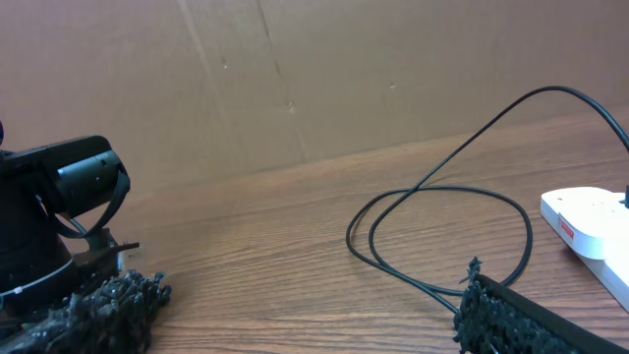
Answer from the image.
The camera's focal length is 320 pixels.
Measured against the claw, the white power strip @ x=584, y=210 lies right.
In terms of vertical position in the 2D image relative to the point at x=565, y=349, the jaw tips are further up.
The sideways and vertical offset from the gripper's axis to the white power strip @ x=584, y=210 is 0.248 m right and 0.078 m down.
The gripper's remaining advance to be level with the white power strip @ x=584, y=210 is 0.180 m.
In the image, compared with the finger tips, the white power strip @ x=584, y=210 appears higher.
